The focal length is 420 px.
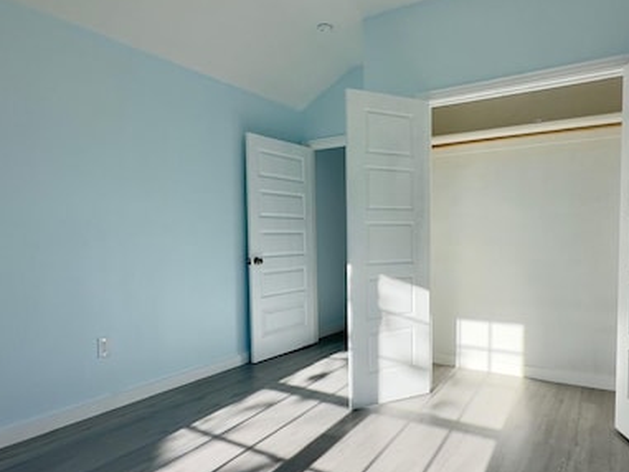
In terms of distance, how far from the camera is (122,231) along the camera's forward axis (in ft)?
10.9

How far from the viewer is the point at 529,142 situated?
10.7 ft

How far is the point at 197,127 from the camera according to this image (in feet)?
12.5

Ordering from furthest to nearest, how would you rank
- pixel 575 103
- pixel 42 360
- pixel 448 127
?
1. pixel 448 127
2. pixel 575 103
3. pixel 42 360

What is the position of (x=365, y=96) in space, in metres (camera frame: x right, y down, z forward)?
(0.38, -0.97, 2.92)

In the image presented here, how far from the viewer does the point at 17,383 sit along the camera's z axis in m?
2.76

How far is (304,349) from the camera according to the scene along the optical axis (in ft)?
15.2

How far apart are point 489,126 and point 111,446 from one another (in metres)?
4.21

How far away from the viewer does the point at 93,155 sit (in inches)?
124

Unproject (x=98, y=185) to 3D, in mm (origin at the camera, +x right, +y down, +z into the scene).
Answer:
(-1460, -345, 3170)

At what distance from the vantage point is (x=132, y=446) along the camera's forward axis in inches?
103

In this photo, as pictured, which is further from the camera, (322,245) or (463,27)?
(322,245)

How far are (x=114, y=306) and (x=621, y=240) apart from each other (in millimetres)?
3420

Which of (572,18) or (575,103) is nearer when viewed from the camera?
(572,18)

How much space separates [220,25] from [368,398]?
305 cm

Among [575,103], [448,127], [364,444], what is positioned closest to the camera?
[364,444]

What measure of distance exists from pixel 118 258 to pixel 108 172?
617 millimetres

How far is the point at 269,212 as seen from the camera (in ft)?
14.1

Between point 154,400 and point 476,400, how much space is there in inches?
94.8

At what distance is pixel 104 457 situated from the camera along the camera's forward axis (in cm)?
250

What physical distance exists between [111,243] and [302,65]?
2.37 m

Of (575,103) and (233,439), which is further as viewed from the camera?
(575,103)

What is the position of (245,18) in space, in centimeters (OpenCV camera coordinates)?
(-51, -171, 346)
